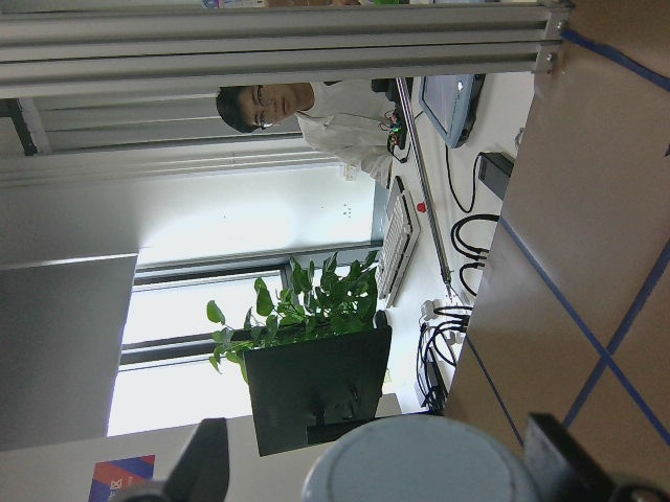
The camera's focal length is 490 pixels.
Compute the depth of the surface at (641, 122) in camera coordinates. [cm] A rough figure will do. Return JSON. Answer: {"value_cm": 41}
Compute the depth of the surface at (71, 475) in camera coordinates. [cm] A rough figure will do. Return JSON. Answer: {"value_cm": 248}
Compute the depth of the surface at (458, 30) in camera coordinates. [cm] A rough figure will do. Return JSON. Answer: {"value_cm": 46}
Compute the depth of the surface at (653, 43) in camera coordinates. [cm] A rough figure will do. Return JSON. Answer: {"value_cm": 38}
Compute the depth of the surface at (340, 469) in camera coordinates. [cm] A rough figure will do. Return JSON. Answer: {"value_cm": 12}
Compute the depth of the surface at (514, 147) in camera coordinates. [cm] A rough figure will do. Return JSON. Answer: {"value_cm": 74}
Say how far the surface at (653, 43) is from the surface at (458, 30). [cm] A rough figure will do. Return JSON. Answer: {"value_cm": 16}
